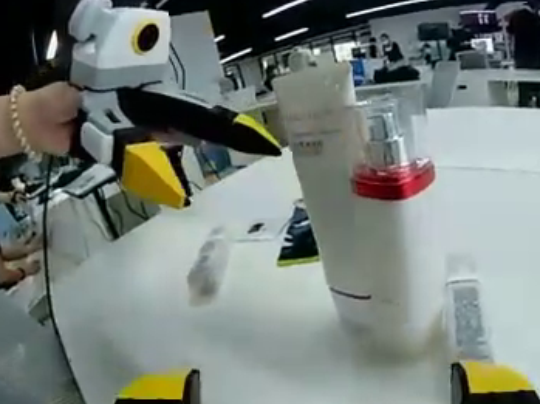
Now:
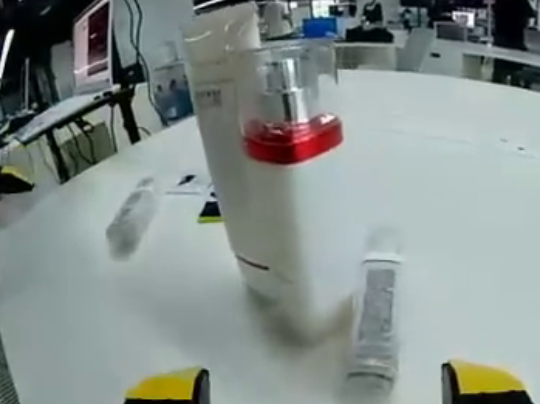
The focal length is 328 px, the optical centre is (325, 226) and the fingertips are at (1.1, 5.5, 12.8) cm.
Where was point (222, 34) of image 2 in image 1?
[319, 90]
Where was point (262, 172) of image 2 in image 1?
[371, 210]
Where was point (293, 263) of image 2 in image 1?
[398, 290]
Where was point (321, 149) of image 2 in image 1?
[420, 187]
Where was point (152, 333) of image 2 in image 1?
[243, 367]
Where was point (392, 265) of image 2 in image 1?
[472, 283]
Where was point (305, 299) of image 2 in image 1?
[407, 321]
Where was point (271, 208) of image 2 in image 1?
[378, 241]
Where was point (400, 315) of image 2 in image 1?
[484, 327]
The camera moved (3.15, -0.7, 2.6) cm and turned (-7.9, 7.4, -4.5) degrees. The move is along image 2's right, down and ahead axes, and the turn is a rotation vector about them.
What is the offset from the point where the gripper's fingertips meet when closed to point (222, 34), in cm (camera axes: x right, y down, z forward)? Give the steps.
In image 1: (319, 90)
Lens distortion: too large to triangulate
Depth by eye ≈ 13.5 cm
Right of the camera ≈ -5.1 cm
Down from the camera ≈ -9.4 cm
Offset = (right, down, depth) − fingertips = (-5.1, -9.4, 13.5) − (1.1, 5.5, 12.8) = (-6.2, -14.9, 0.7) cm
Would the fingertips close on that exact spot? no
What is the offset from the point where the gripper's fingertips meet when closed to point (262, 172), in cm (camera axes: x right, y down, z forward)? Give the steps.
In image 1: (371, 210)
Lens distortion: small
Without the rotation = (371, 210) rotated by (7.9, -7.4, 4.5) degrees = (332, 166)
Disparity in x = 332 − 262 = 70 px
Pixels from centre = 332 − 325 = 7 px
Depth = (focal length × move right − pixels from centre × move ahead) ÷ disparity = (328 × 3.15 − 7 × 2.6) ÷ 70 = (1033.2 − 18.2) ÷ 70 = 1015 ÷ 70 = 14.5 cm
Right of the camera = (x − centre x) × depth ÷ focal length = (262 − 325) × 14.5 ÷ 328 = -2.8 cm
Down from the camera = (y − centre y) × depth ÷ focal length = (172 − 226) × 14.5 ÷ 328 = -2.4 cm
Offset = (right, down, depth) − fingertips = (-2.8, -2.4, 14.5) − (1.1, 5.5, 12.8) = (-3.9, -7.9, 1.7) cm
Would the fingertips close on that exact spot? no
